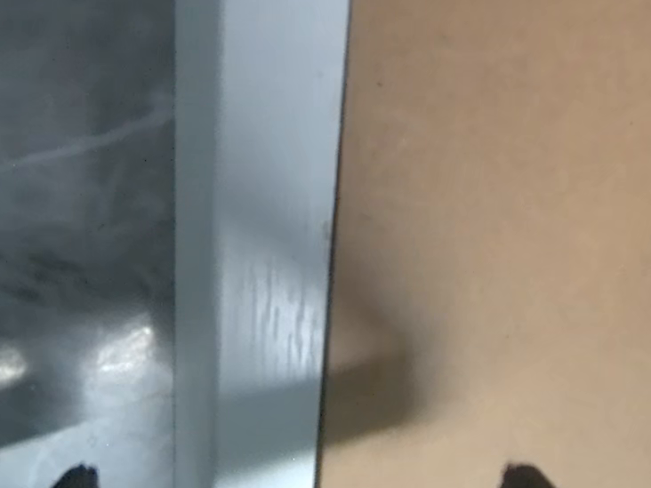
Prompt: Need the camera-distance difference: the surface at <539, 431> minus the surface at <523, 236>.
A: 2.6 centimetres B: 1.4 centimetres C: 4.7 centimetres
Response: A

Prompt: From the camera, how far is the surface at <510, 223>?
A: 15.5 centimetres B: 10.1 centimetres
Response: B

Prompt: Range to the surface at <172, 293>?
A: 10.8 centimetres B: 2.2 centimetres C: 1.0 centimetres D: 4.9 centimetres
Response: A

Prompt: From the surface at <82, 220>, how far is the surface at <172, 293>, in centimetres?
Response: 2.0 centimetres

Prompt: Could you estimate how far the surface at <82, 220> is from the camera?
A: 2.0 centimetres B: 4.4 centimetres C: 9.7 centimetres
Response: C

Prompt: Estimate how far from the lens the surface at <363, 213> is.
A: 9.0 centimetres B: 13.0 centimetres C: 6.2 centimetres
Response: A

